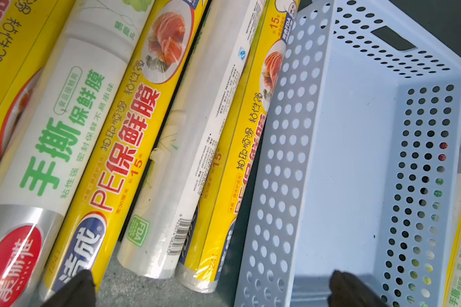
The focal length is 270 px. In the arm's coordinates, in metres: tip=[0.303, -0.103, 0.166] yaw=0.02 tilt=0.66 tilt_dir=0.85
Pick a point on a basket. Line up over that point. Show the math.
Basket: at (353, 199)
Spot straight below the gripper: (140, 208)
Gap right in the picture: about 0.292 m
Gap up in the picture: about -0.030 m, after correcting for the viewing angle (in raw pixels, the point is above the landing spot)
Picture right, in the arm's axes = (cos(yaw), sin(yaw)) = (cos(0.02), sin(0.02)) = (1.000, 0.020)
Picture up, in the arm's axes = (-sin(yaw), cos(yaw)) = (-0.020, 1.000)
Move = gap right * picture right + gap up * picture up = 0.292 * (1.000, 0.020) + (-0.030) * (-0.020, 1.000) = (0.293, -0.024) m
Goal = tip + move = (0.303, -0.103) + (0.293, -0.024) = (0.596, -0.127) m
Distance to move = sqrt(0.293^2 + (-0.024)^2) = 0.294 m
Already lined up (within 0.02 m)? 0.294 >= 0.02, so no
